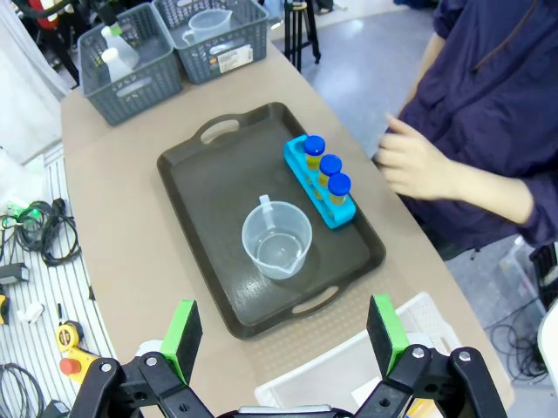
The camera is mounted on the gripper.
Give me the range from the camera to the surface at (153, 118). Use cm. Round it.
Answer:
67 centimeters
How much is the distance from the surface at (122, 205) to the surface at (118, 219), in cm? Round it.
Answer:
3 centimeters
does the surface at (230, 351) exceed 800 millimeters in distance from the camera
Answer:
no
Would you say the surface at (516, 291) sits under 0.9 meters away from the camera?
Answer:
no
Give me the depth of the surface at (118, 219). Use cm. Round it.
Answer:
58 centimeters
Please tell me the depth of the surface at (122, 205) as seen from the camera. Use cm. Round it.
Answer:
59 centimeters
